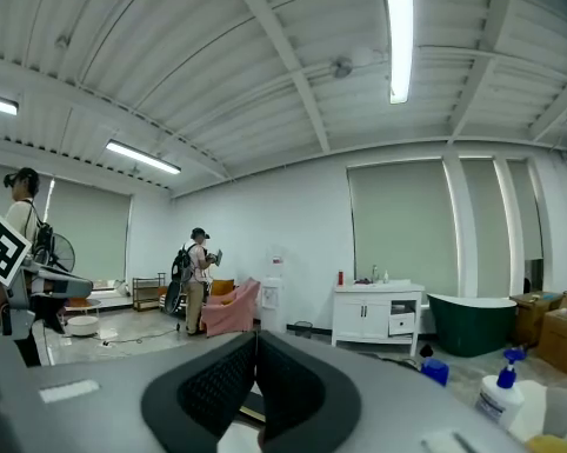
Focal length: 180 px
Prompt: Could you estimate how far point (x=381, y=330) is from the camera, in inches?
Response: About 66.0 inches.

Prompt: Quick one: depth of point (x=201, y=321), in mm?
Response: That's 1778 millimetres.

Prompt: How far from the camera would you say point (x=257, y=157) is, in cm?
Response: The depth is 296.0 centimetres.

